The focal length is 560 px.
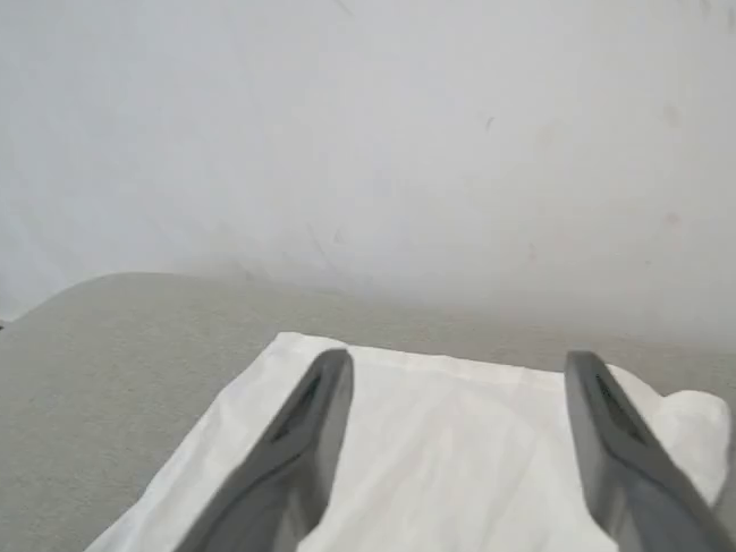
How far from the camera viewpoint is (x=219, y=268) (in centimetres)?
77.4

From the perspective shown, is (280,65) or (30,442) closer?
(30,442)

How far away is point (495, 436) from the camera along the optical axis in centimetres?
32.9

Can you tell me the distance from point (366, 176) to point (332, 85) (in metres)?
0.09

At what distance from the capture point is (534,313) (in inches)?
21.85

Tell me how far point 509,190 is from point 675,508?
0.44 m

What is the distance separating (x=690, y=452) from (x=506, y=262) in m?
0.28

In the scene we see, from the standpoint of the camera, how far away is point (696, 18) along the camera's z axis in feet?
1.11

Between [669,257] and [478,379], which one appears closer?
[478,379]

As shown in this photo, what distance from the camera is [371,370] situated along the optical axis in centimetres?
41.3

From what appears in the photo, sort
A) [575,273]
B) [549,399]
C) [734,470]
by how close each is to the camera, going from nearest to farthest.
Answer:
1. [734,470]
2. [549,399]
3. [575,273]

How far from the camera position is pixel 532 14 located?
392 millimetres

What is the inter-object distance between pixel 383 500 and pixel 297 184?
1.257ft

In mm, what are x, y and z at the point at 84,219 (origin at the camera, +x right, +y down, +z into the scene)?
(-399, -79, 867)

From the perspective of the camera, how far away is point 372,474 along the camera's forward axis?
328mm

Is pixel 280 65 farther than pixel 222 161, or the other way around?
pixel 222 161

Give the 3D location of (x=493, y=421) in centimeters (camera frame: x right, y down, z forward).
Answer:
(7.7, 9.1, 34.0)

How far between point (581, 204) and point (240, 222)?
406 mm

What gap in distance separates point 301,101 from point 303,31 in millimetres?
66

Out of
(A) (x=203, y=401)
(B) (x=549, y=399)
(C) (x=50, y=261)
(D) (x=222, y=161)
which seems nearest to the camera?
(B) (x=549, y=399)

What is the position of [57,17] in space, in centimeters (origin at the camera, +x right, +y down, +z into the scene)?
(-31.6, -26.5, 62.9)

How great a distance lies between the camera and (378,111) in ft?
1.67

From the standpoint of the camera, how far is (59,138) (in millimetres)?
768
